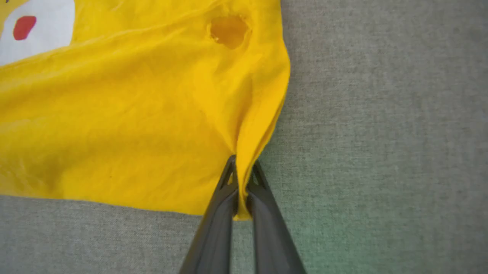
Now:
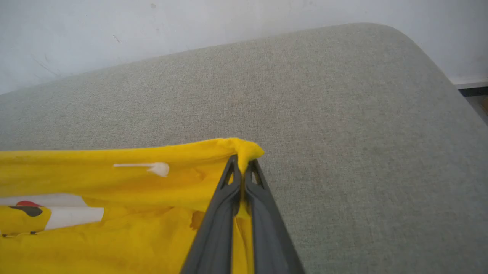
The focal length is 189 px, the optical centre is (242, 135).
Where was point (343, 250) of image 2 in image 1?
[404, 176]
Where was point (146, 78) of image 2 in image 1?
out of view
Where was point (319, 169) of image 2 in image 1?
[383, 57]
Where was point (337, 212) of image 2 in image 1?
[404, 123]
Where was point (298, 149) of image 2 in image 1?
[350, 23]
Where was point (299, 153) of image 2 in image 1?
[351, 30]
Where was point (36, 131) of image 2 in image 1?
out of view
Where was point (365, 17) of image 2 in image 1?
out of view
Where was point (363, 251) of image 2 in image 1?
[432, 179]
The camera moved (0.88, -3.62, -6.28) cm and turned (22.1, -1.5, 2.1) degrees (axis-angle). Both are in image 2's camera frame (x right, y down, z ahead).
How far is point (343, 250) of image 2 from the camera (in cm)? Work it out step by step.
Match in image 1: (404, 176)
Lens distortion: small
Corrected for the turn = (404, 176) rotated by (-22.1, 1.5, -2.1) degrees = (446, 259)
Shift in x = 446 − 343 = 103 px
Pixels from centre = 446 − 242 = 204 px
Depth = (focal length × move right − pixels from centre × move ahead) / shift = (189 × 0.88 − 204 × (-6.28)) / 103 = (166.32 − (-1281.12)) / 103 = 1447.44 / 103 = 14.1 cm
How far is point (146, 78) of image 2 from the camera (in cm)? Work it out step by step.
Match in image 1: out of view, so can't triangulate
Estimated depth ≈ 30.0 cm
